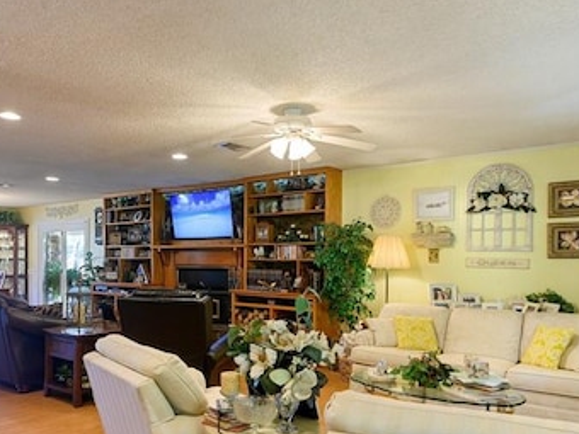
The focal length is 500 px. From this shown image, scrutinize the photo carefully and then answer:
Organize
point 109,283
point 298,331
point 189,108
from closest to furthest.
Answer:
point 298,331, point 189,108, point 109,283

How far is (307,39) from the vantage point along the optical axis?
265 centimetres

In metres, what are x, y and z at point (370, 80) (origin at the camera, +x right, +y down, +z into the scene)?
(0.49, -0.83, 3.26)

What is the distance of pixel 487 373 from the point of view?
3755 mm

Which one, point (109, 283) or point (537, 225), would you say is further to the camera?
point (109, 283)

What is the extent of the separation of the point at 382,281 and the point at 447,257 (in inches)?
32.1

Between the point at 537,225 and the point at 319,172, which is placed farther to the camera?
the point at 319,172

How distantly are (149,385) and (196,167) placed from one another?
4.28m

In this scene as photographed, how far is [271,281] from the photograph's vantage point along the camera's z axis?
21.9 feet

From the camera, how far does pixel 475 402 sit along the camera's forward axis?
324cm

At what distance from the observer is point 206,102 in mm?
3627

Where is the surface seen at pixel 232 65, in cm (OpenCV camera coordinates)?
(-34, -86, 295)

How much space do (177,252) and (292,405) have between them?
617 centimetres

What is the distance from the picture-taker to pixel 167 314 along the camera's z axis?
180 inches

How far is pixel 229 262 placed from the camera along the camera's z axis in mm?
7238

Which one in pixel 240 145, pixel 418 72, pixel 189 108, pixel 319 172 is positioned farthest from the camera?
pixel 319 172

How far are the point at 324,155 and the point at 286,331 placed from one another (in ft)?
12.3

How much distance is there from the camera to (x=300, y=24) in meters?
2.49

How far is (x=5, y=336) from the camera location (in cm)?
448

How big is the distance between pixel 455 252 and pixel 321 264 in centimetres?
148

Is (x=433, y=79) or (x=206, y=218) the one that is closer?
(x=433, y=79)

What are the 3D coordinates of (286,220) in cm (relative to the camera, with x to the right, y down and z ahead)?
(-6, 6, 694)

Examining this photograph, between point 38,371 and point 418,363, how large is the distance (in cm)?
361
